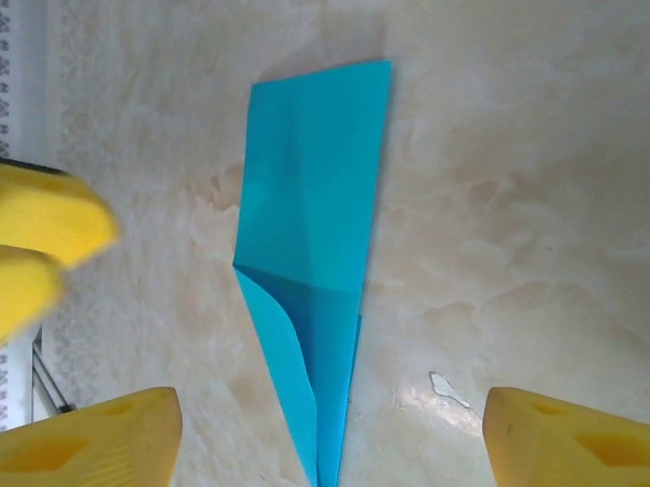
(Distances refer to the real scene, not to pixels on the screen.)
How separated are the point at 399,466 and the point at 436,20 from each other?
163 mm

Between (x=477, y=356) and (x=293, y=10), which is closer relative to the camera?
(x=477, y=356)

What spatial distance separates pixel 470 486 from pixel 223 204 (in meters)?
0.19

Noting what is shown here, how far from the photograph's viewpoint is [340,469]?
7.12 inches

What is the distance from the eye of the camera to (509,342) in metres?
0.13

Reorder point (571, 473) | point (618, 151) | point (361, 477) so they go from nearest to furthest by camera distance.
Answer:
point (571, 473) → point (618, 151) → point (361, 477)

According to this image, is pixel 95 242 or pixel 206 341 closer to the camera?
pixel 95 242

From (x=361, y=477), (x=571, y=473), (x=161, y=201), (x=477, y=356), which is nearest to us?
(x=571, y=473)

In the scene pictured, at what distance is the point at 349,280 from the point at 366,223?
0.082 ft

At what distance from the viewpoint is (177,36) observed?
0.29 m

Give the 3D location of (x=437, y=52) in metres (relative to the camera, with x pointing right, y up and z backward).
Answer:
(0.039, 0.066, -0.146)

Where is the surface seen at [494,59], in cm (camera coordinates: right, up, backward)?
(5.3, 5.8, -13.2)

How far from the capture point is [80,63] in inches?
18.64

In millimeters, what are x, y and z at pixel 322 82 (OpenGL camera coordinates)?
(-1, 71, -187)

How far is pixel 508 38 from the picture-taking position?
12.8 centimetres

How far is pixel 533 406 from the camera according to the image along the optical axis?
0.08 metres

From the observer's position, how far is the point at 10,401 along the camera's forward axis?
0.68 metres

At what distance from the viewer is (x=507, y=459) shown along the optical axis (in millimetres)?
83

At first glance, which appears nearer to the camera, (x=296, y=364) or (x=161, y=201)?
(x=296, y=364)

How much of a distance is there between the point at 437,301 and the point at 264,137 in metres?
0.13

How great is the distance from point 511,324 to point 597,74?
0.07 metres

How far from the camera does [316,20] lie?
191 mm

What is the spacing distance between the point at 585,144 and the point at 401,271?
0.235ft
